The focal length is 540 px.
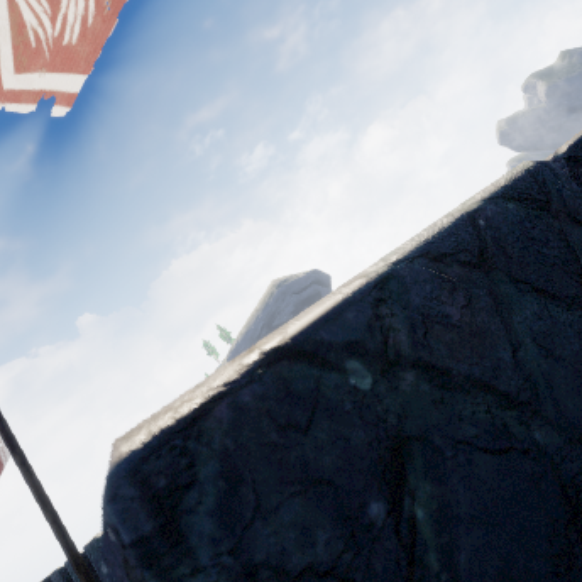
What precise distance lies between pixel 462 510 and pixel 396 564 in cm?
13

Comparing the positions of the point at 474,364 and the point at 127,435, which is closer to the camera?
the point at 127,435

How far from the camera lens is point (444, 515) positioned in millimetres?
740

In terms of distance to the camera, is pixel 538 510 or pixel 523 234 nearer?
pixel 538 510

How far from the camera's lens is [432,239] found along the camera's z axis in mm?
1060

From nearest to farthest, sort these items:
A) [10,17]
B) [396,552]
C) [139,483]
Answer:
[139,483], [396,552], [10,17]

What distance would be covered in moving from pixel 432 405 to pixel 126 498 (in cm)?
44

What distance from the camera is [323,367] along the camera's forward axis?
76 cm

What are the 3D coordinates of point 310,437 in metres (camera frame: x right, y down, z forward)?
(0.02, 0.17, 0.70)

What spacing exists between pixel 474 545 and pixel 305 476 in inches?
9.1

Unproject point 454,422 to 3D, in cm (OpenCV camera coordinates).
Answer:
(22, 18, 83)

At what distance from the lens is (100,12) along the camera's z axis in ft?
9.87

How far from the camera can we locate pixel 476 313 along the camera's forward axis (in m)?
0.98

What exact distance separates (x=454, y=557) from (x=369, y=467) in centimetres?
13

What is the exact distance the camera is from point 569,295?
114cm

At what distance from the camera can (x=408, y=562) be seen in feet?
2.24

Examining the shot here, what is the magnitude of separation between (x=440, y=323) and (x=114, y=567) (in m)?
0.58

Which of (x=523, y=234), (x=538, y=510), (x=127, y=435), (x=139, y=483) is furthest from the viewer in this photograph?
(x=523, y=234)

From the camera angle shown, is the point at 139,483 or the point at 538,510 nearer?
the point at 139,483

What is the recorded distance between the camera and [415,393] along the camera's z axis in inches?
32.3

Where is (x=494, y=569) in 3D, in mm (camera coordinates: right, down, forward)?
(234, 324, 738)

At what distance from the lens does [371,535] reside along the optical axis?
677 mm

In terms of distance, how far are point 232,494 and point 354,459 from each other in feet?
0.56
